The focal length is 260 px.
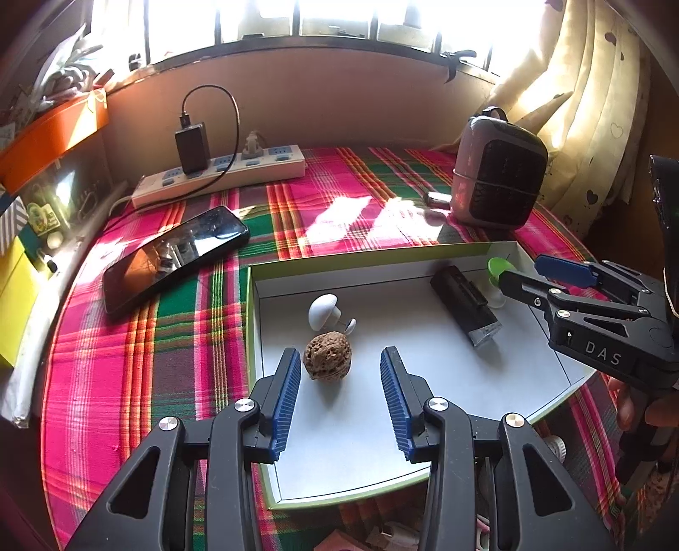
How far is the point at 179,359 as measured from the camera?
15.6 cm

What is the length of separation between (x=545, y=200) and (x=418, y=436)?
2.573 feet

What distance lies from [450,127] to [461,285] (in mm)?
464

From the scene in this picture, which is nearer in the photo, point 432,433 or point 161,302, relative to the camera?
point 432,433

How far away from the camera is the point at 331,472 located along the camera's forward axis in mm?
117

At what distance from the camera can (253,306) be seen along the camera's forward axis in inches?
6.48

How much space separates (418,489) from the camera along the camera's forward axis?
0.112 metres

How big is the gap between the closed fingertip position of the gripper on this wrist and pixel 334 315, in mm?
40

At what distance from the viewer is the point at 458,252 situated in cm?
20.2

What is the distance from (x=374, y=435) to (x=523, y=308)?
0.583 feet

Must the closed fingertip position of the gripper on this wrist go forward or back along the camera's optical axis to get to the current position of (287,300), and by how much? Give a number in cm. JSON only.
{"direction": "forward", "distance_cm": 6.3}

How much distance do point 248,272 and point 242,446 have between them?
12.0cm

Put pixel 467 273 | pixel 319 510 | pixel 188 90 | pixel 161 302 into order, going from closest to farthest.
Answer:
pixel 319 510, pixel 161 302, pixel 467 273, pixel 188 90

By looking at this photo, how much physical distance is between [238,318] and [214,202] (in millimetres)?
188

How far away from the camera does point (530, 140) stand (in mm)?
193

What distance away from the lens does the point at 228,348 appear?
16.6 cm

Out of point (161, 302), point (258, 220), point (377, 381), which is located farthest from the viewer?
point (258, 220)

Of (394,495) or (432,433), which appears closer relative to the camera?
(432,433)

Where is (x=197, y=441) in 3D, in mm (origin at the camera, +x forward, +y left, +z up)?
(63, 44, -48)

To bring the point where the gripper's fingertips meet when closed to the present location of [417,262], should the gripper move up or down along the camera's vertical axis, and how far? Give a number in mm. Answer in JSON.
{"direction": "up", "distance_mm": 55}

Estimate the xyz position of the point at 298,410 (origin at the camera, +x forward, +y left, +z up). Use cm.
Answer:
(14.1, 2.4, -7.1)

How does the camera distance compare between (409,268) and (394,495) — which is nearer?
(394,495)

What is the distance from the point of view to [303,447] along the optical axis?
126 millimetres

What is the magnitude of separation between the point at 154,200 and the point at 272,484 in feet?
1.170

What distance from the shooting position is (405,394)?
8.4 centimetres

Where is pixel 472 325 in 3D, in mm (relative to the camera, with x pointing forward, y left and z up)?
(170, -95, -27)

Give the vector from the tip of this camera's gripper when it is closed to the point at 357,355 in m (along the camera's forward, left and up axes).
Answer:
(0.037, -0.012, -0.009)
